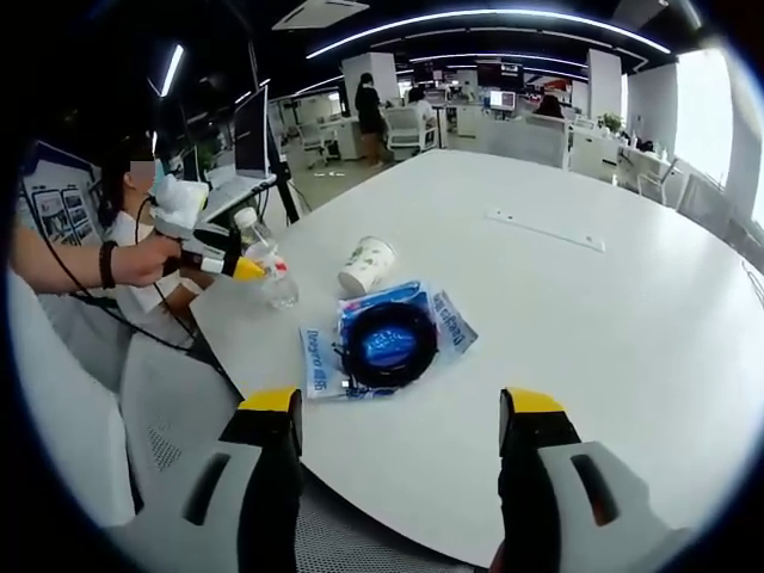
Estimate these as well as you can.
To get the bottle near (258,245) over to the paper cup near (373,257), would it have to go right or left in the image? Right.
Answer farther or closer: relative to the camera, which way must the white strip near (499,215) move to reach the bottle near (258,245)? Closer.
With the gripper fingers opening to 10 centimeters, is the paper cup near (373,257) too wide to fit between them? No.
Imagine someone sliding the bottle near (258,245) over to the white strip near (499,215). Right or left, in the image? Right.
